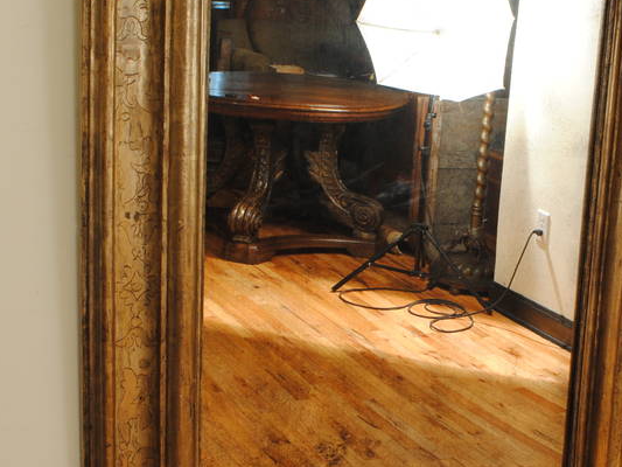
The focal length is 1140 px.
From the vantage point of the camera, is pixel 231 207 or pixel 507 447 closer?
pixel 231 207

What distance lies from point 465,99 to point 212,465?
0.68m

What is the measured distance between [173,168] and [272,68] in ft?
0.65

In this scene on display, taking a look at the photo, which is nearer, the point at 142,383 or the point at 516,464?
the point at 142,383

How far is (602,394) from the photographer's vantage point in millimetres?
1957

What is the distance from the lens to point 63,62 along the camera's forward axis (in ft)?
4.96

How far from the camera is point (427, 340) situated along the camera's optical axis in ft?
6.13

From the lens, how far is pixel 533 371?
1.97 m

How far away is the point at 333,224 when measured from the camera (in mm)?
1708

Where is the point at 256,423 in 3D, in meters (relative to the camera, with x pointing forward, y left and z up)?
(1.72, 0.08, -0.28)

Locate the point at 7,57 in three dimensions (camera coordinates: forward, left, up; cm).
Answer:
(148, 37, 22)

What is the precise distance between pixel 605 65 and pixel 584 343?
48cm

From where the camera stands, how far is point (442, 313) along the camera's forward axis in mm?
1878

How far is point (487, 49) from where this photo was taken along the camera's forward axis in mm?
1782

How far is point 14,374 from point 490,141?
0.80 meters

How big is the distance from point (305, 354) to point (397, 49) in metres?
0.48

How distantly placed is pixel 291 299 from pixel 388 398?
247 millimetres

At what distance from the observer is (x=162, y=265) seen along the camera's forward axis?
156 centimetres

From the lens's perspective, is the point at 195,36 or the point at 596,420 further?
the point at 596,420

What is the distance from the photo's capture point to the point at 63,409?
5.23 ft

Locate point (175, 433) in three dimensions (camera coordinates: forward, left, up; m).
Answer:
(1.62, 0.19, -0.28)
